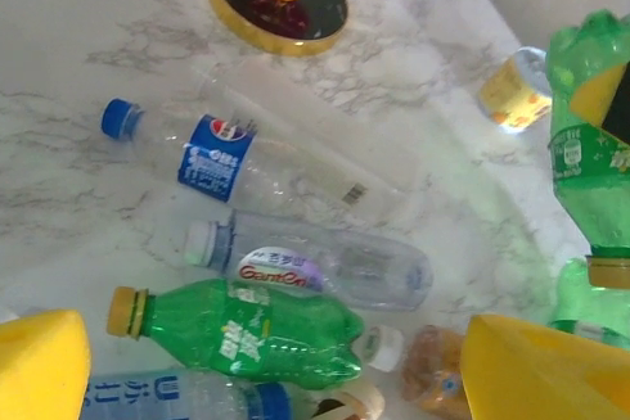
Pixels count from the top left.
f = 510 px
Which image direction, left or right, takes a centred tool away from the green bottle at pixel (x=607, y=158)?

Left

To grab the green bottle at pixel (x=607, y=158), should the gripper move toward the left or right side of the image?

Right

